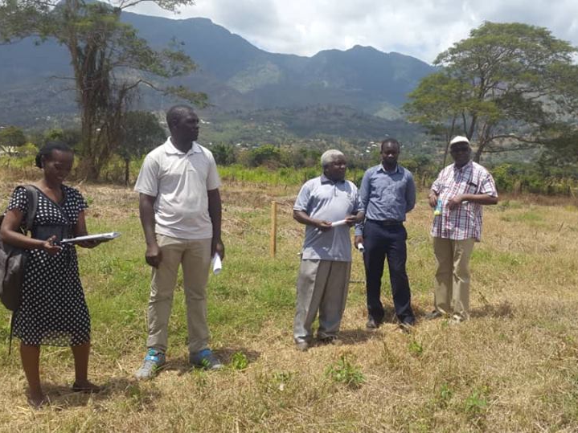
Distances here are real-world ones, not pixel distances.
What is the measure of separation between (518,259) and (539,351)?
4399 mm

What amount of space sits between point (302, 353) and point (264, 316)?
3.17ft

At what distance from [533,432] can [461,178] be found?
8.06 feet

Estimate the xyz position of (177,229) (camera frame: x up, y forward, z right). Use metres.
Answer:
(-0.09, 3.45, -0.74)

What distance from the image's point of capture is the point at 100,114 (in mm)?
20166

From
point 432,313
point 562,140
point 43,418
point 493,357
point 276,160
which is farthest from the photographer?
point 276,160

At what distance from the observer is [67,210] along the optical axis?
3.14 metres

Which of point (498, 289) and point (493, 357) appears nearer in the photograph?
point (493, 357)

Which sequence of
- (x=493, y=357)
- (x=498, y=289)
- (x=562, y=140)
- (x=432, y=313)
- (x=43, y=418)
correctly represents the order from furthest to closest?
1. (x=562, y=140)
2. (x=498, y=289)
3. (x=432, y=313)
4. (x=493, y=357)
5. (x=43, y=418)

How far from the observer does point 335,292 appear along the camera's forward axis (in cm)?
425

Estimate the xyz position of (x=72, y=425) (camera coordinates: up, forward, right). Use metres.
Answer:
(-1.09, 2.75, -1.13)

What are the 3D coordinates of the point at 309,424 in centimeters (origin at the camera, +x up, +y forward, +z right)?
(-112, 276, 11)

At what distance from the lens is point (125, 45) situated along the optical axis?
19629 millimetres

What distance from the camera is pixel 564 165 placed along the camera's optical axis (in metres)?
25.1

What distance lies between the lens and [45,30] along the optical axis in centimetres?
1931

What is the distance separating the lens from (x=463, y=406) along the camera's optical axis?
2.87 metres

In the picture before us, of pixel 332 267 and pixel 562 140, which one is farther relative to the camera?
pixel 562 140

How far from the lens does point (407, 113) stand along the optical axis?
2603 cm

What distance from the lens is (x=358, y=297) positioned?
573cm

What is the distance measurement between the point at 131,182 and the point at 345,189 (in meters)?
18.4

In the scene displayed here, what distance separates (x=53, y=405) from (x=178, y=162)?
5.33ft

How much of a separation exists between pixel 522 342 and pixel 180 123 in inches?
119
